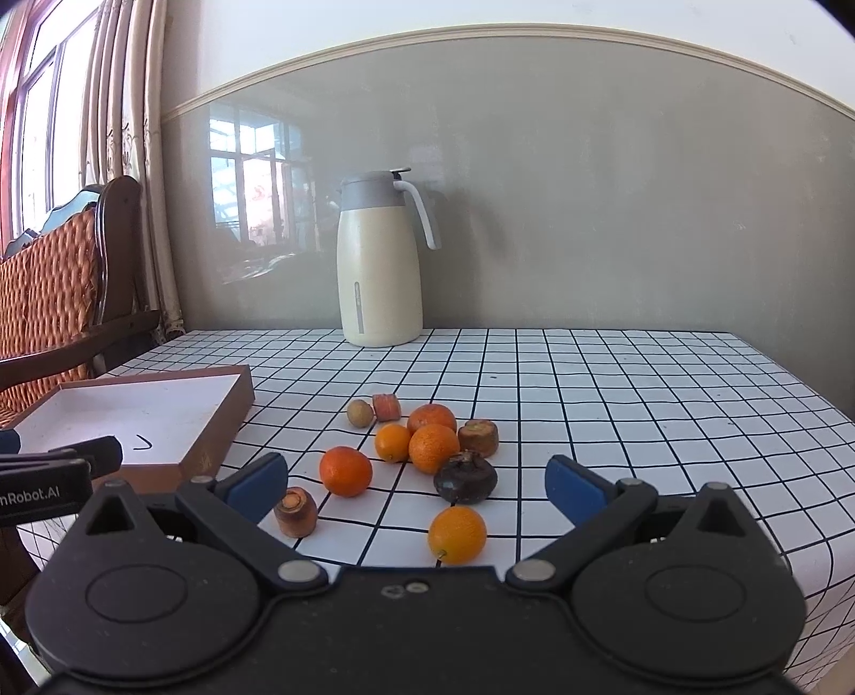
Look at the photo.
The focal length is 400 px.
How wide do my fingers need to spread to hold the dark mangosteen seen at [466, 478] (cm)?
~4.1cm
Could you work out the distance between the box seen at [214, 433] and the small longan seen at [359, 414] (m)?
~0.142m
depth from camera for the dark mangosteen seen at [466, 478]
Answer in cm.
~27.1cm
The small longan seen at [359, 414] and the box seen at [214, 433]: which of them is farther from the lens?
The small longan
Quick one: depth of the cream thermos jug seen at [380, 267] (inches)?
~23.2in
